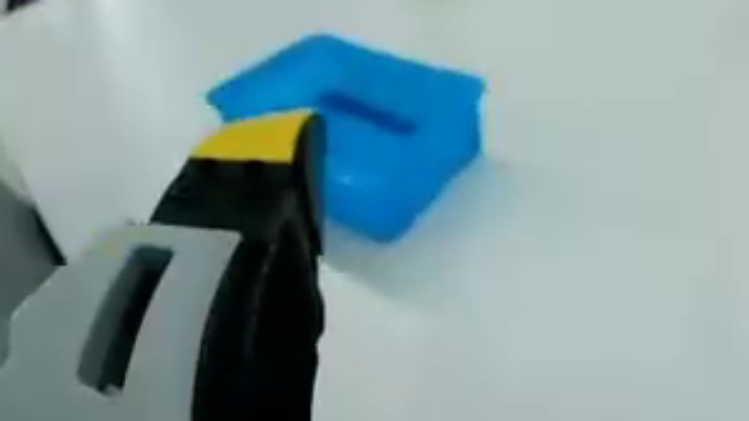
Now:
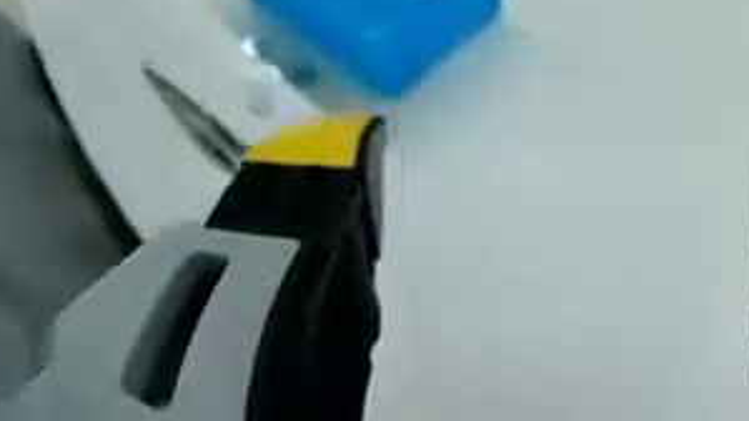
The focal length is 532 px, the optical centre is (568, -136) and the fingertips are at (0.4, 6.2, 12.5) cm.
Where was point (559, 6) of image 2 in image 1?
[540, 134]
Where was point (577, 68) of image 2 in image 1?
[562, 191]
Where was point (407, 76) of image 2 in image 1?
[397, 222]
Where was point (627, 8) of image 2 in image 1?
[605, 126]
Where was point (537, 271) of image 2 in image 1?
[545, 384]
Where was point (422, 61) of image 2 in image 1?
[410, 206]
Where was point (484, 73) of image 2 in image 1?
[471, 210]
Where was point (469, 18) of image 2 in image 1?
[452, 160]
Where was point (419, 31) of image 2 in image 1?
[404, 178]
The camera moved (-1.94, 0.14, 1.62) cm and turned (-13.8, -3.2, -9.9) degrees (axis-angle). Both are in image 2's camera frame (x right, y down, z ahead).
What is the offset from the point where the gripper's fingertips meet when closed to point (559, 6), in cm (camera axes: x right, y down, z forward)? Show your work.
In image 1: (540, 134)
Lens distortion: too large to triangulate
Depth by eye ≈ 34.9 cm
Right of the camera ≈ -0.6 cm
Down from the camera ≈ 9.5 cm
Offset = (right, down, depth) − fingertips = (-0.6, 9.5, 34.9) − (0.4, 6.2, 12.5) = (-1.0, 3.3, 22.4) cm
Would closing now pinch that exact spot? no
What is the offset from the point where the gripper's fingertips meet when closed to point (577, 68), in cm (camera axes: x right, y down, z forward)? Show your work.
In image 1: (562, 191)
Lens distortion: too large to triangulate
Depth by eye ≈ 29.7 cm
Right of the camera ≈ 0.5 cm
Down from the camera ≈ 12.0 cm
Offset = (right, down, depth) − fingertips = (0.5, 12.0, 29.7) − (0.4, 6.2, 12.5) = (0.1, 5.8, 17.2) cm
Would closing now pinch that exact spot? no
